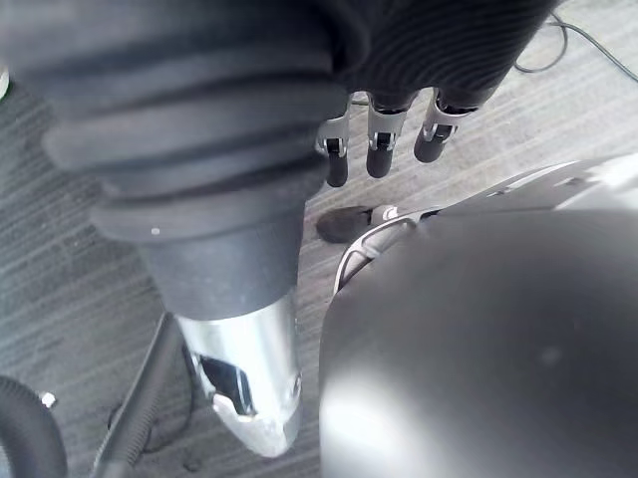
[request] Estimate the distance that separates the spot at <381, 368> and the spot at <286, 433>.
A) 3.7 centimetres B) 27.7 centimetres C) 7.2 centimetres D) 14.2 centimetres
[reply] A
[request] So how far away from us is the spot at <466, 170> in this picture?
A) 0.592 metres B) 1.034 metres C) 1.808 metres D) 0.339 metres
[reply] A
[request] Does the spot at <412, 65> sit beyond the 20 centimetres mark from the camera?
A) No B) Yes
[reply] A
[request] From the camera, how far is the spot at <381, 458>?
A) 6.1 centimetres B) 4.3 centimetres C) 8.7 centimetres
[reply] A
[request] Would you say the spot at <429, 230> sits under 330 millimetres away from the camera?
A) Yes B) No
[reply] A
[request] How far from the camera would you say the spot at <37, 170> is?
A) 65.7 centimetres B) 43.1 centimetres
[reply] A
